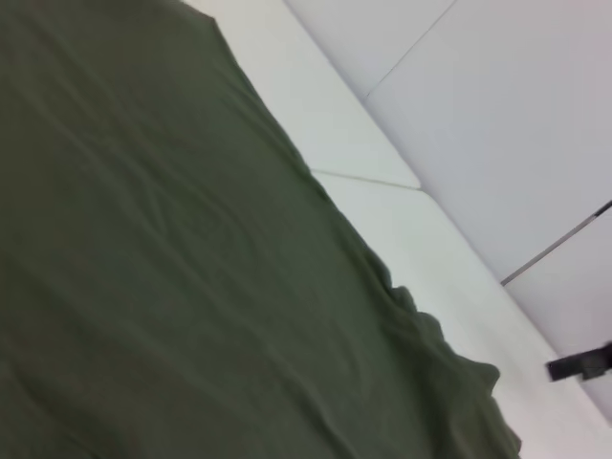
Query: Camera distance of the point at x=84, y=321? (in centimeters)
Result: 29.9
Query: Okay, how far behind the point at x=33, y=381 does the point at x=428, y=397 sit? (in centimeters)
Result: 20.2
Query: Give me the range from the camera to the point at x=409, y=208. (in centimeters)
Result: 78.7
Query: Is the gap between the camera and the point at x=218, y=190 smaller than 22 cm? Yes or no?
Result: No
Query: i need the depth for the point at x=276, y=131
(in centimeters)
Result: 62.4
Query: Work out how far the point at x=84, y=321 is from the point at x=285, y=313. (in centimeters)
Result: 16.0
